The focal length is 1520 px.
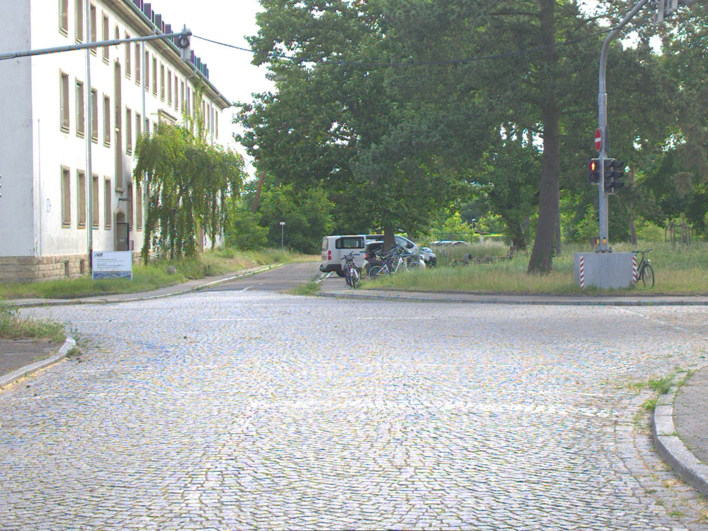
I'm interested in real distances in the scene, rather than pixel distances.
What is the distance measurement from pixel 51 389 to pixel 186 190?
2200 inches

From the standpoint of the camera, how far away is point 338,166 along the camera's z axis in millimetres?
59247

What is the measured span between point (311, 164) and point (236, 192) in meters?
14.4

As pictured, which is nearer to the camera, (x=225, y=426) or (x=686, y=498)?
(x=686, y=498)

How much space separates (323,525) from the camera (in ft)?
26.9

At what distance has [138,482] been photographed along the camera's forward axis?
9.57m

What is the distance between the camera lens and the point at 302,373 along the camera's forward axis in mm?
17250

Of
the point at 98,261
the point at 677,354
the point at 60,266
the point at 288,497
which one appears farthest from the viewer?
the point at 98,261

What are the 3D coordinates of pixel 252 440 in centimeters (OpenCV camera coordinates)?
(-78, 132, 1156)

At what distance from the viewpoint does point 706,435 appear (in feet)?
37.2

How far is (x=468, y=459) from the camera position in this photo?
35.2ft

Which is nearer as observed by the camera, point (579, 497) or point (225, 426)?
point (579, 497)

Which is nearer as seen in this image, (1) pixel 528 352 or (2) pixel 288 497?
(2) pixel 288 497

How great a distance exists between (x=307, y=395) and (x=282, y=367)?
337 cm

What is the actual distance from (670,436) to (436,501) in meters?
3.41

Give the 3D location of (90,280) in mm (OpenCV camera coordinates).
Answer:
(-8257, 455, 47502)

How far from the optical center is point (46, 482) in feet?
32.0

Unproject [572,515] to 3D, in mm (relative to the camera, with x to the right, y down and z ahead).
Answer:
(1232, 1400, 8530)

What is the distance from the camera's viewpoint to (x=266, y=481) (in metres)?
9.57

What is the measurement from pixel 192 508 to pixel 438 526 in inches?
57.5

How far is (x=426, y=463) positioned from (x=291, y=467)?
93cm

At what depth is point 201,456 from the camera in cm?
1083

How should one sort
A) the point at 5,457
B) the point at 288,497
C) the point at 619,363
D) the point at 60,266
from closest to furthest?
the point at 288,497 < the point at 5,457 < the point at 619,363 < the point at 60,266
